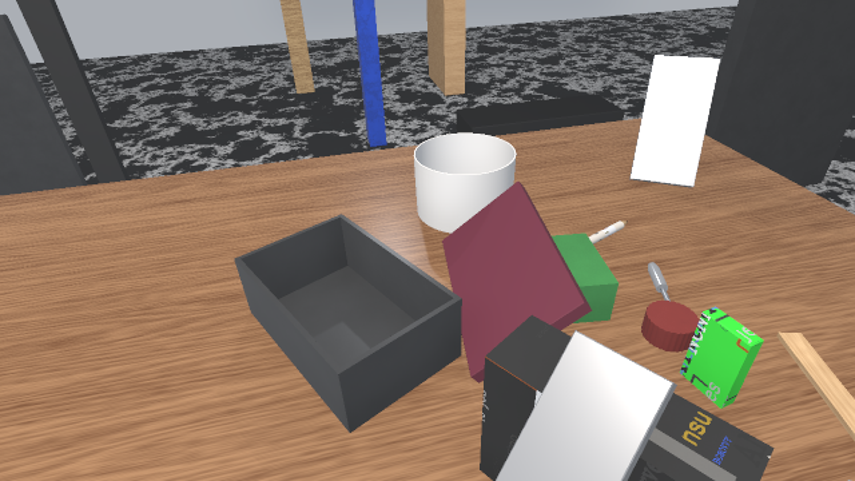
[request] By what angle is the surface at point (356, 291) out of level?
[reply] 0°
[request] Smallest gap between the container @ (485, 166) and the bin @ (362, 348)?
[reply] 10 centimetres
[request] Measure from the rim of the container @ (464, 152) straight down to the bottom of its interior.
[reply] 6 centimetres
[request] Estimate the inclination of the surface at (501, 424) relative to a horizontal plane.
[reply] 90°
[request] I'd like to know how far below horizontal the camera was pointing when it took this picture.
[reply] 34°
